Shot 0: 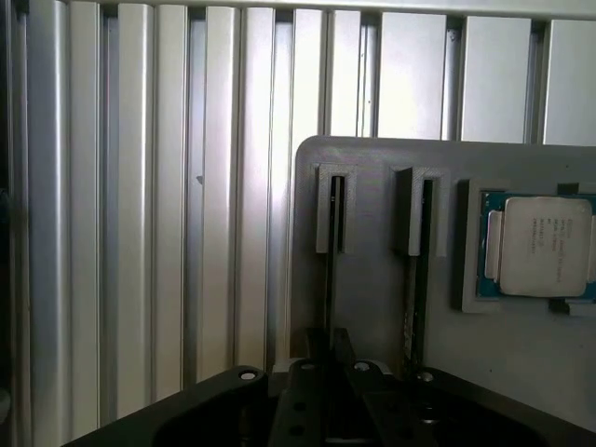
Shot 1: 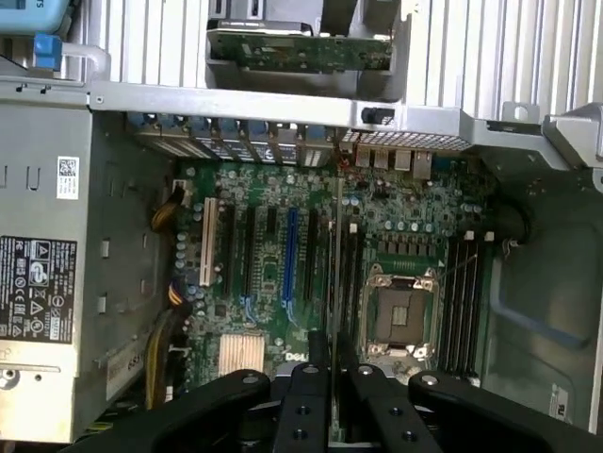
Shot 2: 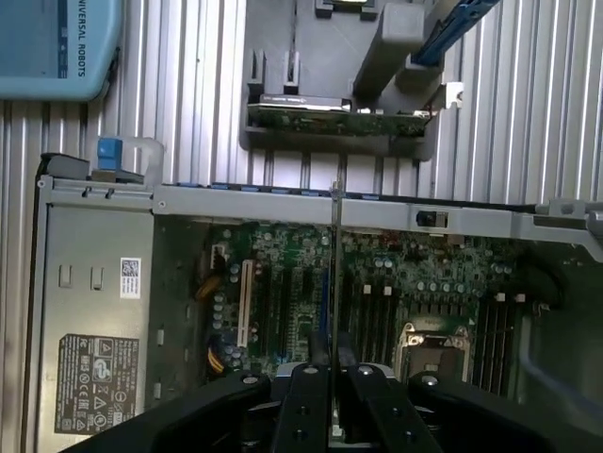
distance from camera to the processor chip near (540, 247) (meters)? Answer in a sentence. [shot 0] The depth is 0.152 metres.
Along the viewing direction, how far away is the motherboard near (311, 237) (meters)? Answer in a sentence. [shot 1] The depth is 0.369 metres.
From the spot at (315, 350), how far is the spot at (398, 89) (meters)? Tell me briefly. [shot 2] About 0.334 metres apart.
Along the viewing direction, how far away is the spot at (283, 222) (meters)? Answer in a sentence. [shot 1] The depth is 0.373 metres.
